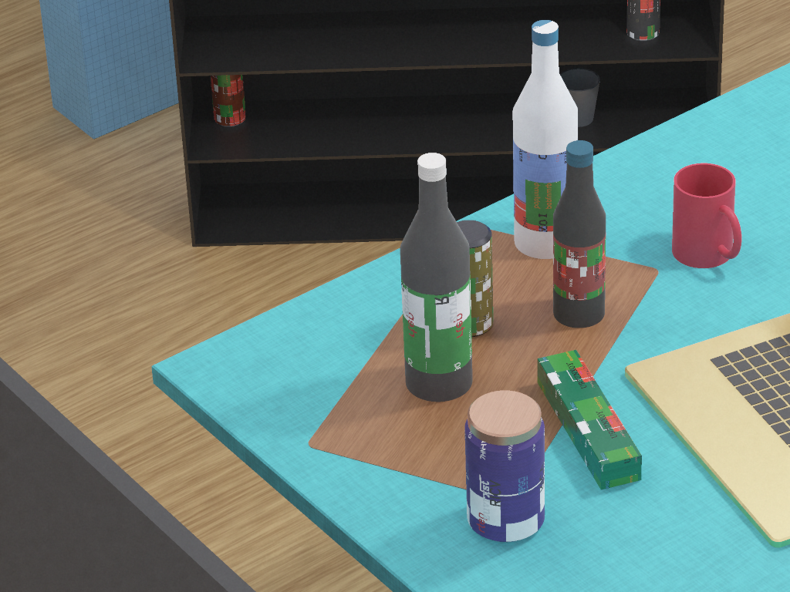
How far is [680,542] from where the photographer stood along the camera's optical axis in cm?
301.4

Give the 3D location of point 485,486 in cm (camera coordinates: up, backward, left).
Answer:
(-19.7, -297.5, -9.4)

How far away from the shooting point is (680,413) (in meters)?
3.165

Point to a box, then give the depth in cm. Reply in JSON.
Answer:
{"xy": [589, 419], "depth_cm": 312.3}

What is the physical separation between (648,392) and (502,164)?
1725mm

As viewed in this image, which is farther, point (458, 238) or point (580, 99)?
point (580, 99)

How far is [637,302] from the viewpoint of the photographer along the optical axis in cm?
334.9

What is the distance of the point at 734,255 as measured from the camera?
3.360 m

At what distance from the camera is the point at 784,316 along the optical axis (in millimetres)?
3300

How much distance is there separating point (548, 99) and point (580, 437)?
42.6 cm

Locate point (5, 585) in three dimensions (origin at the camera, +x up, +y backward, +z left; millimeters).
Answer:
(-319, -3162, 429)

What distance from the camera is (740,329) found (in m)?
3.283

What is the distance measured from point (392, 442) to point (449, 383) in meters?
0.098

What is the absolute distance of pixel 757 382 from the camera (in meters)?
3.202

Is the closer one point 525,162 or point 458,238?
point 458,238

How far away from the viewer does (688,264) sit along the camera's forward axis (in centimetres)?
340.3

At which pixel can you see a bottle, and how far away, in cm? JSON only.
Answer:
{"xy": [579, 243], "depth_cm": 324.2}

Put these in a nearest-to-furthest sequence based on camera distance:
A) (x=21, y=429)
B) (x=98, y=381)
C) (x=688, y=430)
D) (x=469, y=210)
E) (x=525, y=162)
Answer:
1. (x=21, y=429)
2. (x=688, y=430)
3. (x=525, y=162)
4. (x=98, y=381)
5. (x=469, y=210)

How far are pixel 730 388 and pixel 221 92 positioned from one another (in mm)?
1700
